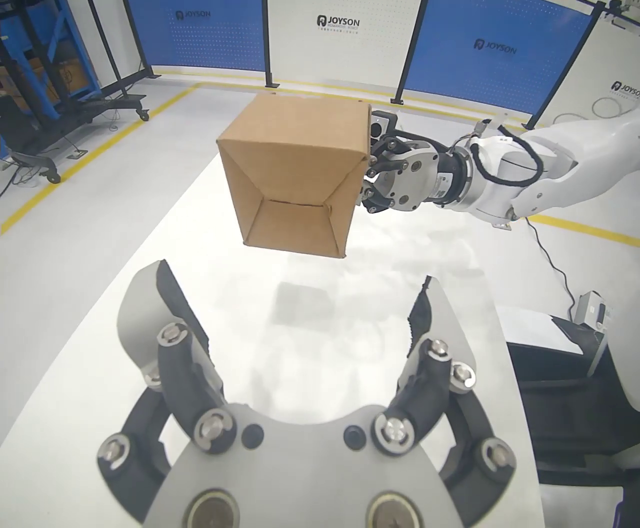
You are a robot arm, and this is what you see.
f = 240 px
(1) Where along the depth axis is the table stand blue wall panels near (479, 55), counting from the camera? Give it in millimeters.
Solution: about 2018 millimeters
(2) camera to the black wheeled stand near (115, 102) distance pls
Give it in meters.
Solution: about 1.886 meters
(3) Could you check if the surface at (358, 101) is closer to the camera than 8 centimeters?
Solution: no
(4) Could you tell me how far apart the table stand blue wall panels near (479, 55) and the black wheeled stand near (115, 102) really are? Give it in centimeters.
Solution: about 326.8 centimeters
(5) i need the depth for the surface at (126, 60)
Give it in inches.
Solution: about 95.3 inches
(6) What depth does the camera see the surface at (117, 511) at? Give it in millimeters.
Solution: about 196 millimeters
